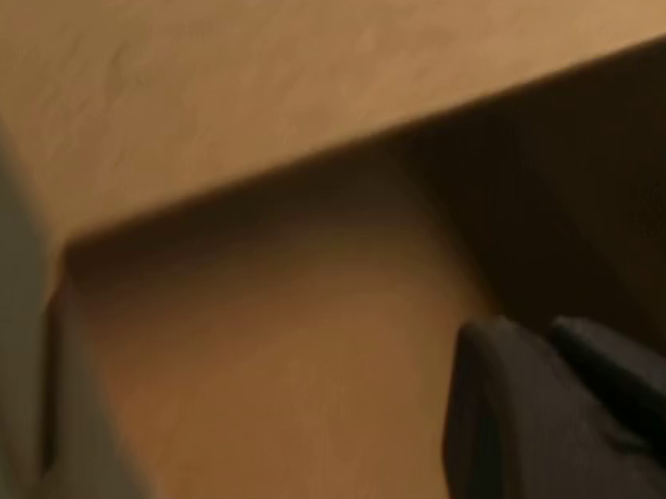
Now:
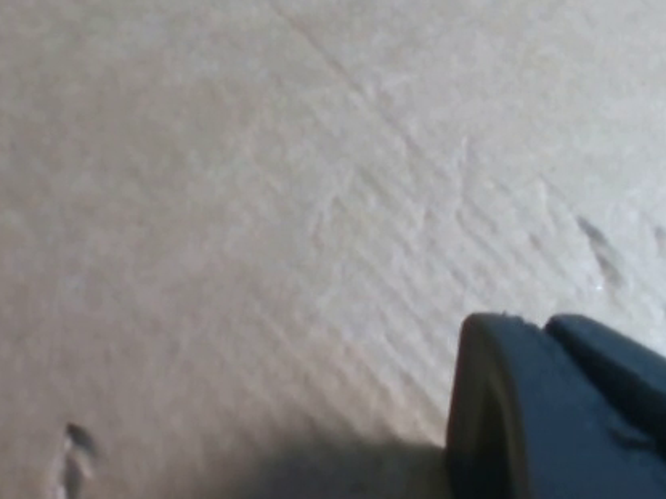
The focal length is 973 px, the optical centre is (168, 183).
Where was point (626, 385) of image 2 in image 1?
on the gripper
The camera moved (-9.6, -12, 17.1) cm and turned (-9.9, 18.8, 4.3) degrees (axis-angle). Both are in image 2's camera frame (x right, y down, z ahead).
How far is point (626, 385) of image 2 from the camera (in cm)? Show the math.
Same point in image 1: it moves with the camera, so can't triangulate
Estimated depth ~ 8.9 cm
